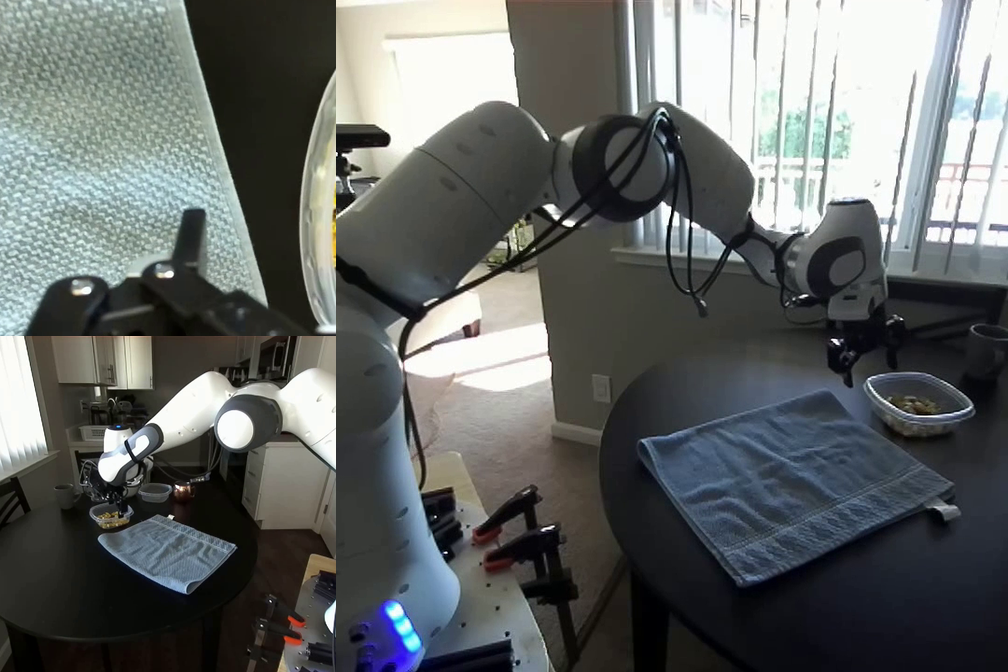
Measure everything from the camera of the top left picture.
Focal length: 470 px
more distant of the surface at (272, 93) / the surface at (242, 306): The surface at (272, 93).
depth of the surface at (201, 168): 23.3 centimeters.
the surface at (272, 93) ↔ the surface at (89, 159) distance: 9.4 centimeters.
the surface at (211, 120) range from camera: 22.3 centimeters.
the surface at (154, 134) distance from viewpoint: 22.4 centimeters.
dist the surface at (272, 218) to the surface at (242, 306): 16.8 centimeters.
